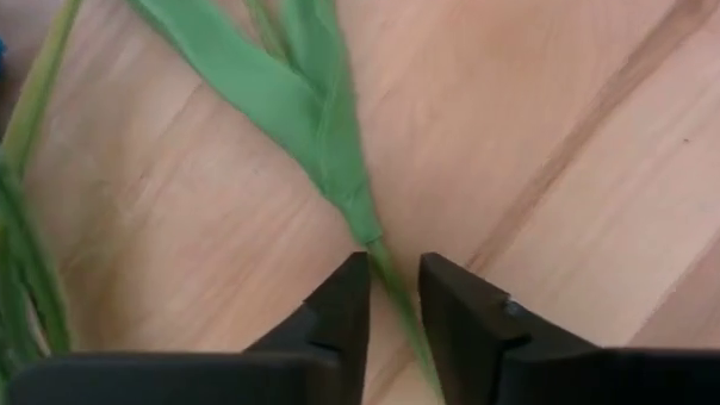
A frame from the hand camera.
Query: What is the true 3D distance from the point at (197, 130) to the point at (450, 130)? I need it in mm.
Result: ~66 millimetres
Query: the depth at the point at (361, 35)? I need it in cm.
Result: ~9.8 centimetres
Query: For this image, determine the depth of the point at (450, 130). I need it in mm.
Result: ~96 millimetres
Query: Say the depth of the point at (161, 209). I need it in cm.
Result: ~10.3 centimetres
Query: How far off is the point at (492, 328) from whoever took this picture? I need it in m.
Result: ~0.063 metres
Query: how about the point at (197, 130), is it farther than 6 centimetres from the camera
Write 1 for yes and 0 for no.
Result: 1
